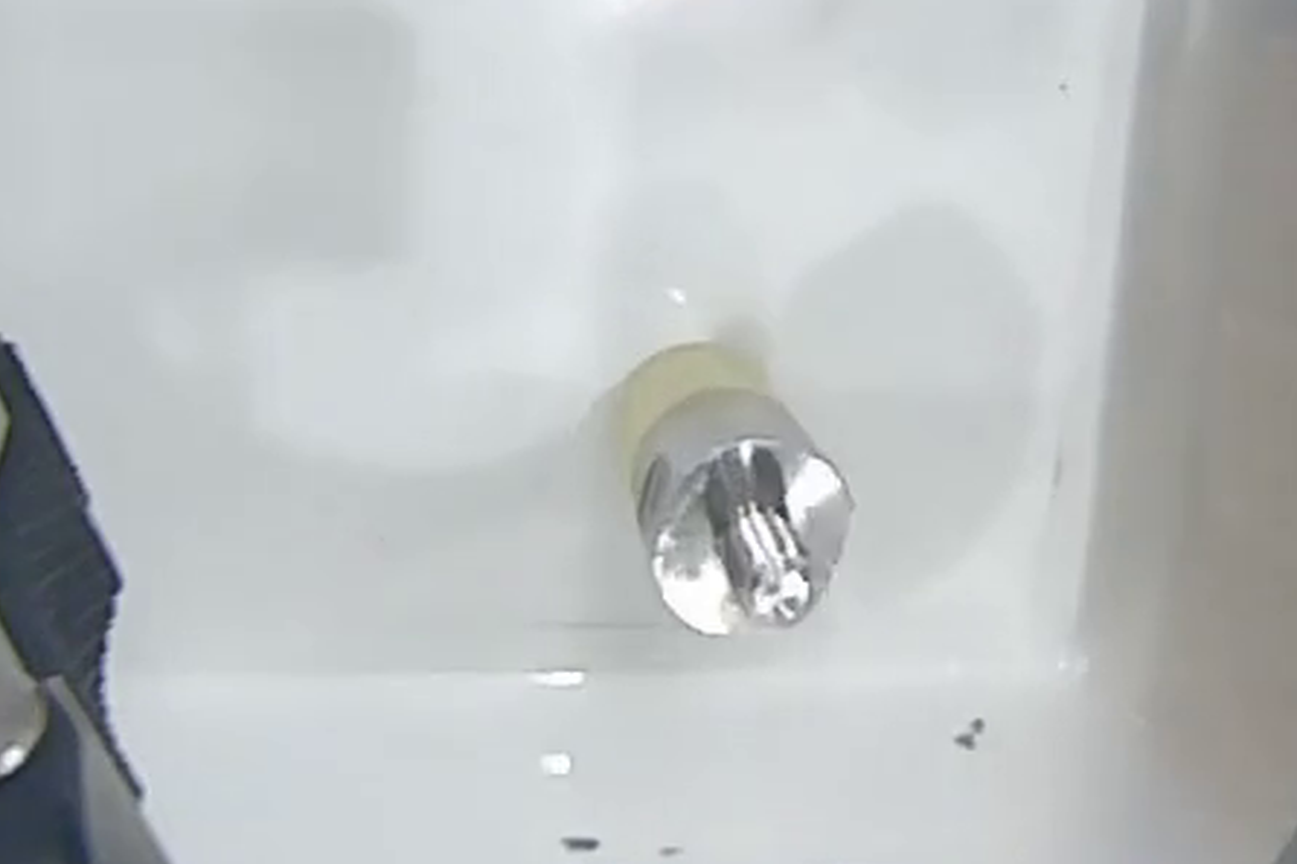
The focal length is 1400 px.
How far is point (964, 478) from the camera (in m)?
0.221
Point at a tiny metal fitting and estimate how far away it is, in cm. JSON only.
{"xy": [734, 516], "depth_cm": 16.5}
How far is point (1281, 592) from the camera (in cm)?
18.6
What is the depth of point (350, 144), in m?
0.193
